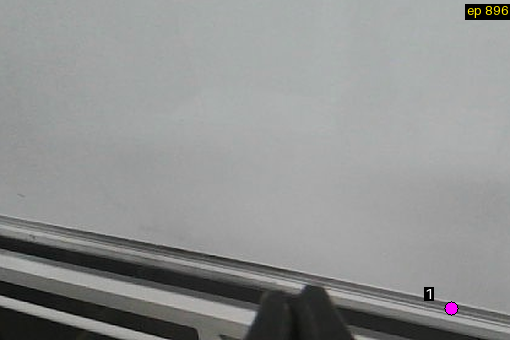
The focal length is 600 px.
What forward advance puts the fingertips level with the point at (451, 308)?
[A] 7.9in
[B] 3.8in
[A] 7.9in
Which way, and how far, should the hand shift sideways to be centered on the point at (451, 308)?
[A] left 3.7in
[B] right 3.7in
[B] right 3.7in
